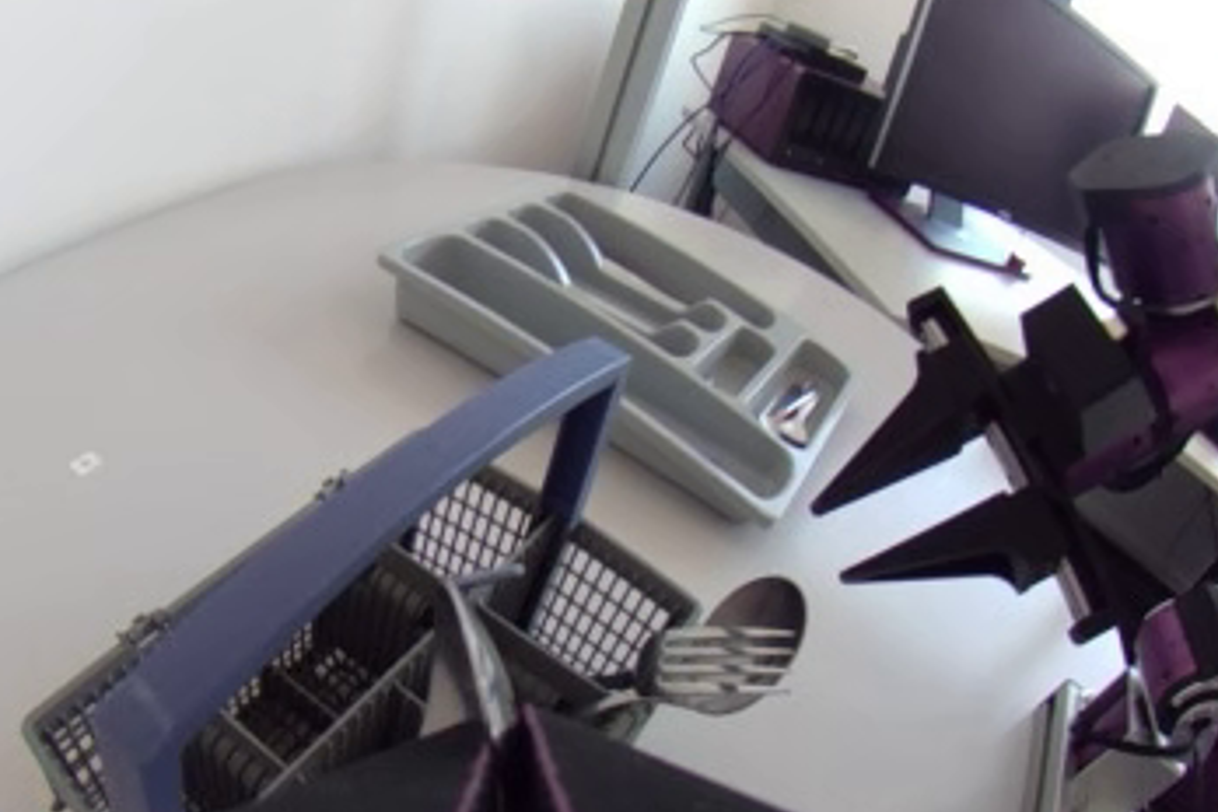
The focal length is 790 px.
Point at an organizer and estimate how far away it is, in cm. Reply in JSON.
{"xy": [719, 397], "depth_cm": 57.5}
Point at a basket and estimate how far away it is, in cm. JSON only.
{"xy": [281, 719], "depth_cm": 33.2}
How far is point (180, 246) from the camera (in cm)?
64.8
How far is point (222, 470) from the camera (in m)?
0.47
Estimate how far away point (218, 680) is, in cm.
14.6
